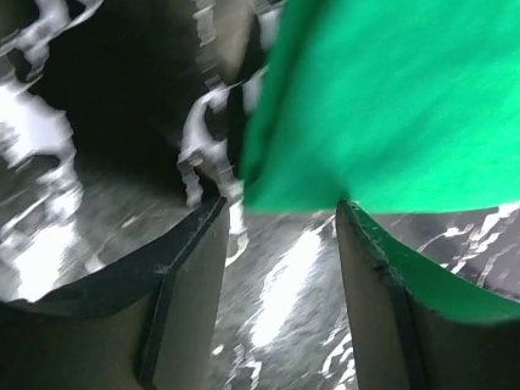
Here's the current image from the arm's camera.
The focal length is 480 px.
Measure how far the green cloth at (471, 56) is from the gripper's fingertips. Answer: roughly 7.4 cm
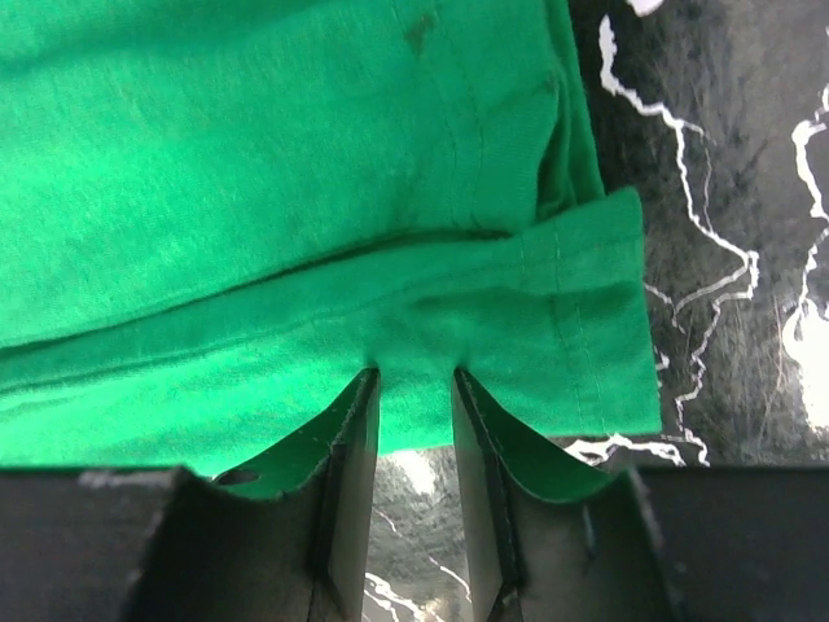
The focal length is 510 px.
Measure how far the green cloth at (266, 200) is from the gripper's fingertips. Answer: roughly 6.5 cm
